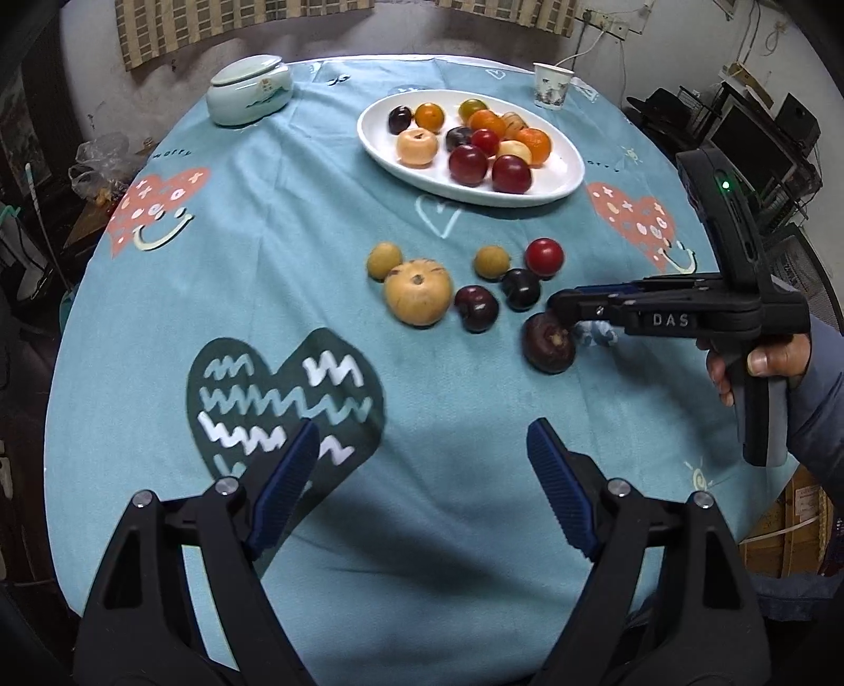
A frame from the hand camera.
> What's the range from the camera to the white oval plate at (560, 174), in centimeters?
The white oval plate at (560, 174) sits about 30.9 cm away.
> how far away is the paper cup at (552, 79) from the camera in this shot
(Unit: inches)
The camera is 15.1 in from the paper cup at (552, 79).
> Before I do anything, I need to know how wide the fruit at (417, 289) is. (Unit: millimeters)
43 mm, roughly.
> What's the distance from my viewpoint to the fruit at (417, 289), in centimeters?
20.0 cm or so.
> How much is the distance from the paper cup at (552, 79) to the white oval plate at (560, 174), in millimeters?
That's roughly 264 mm.
